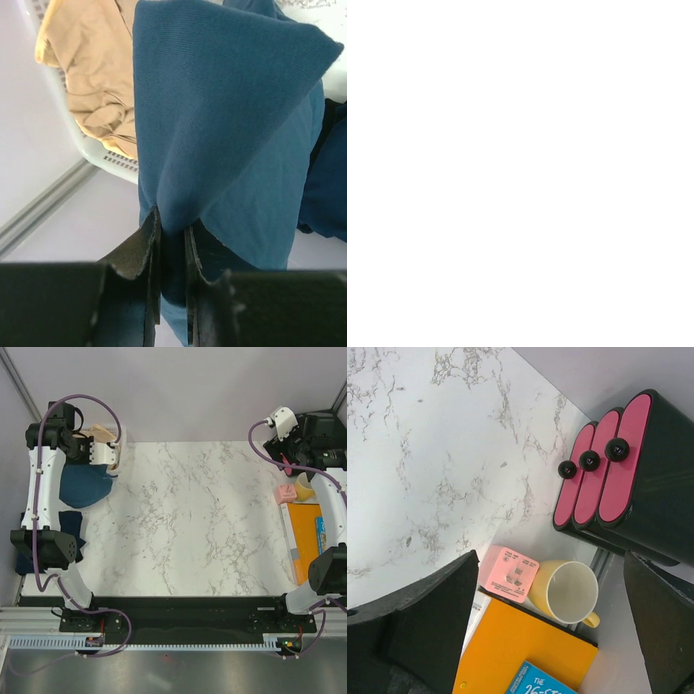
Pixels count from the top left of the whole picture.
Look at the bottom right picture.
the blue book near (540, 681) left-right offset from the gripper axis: Left: 17 millimetres
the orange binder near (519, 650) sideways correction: Left: 49 millimetres
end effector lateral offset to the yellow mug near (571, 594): Right: 28 millimetres
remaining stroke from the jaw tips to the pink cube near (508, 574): 107 millimetres
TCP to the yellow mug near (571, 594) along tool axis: 104 millimetres
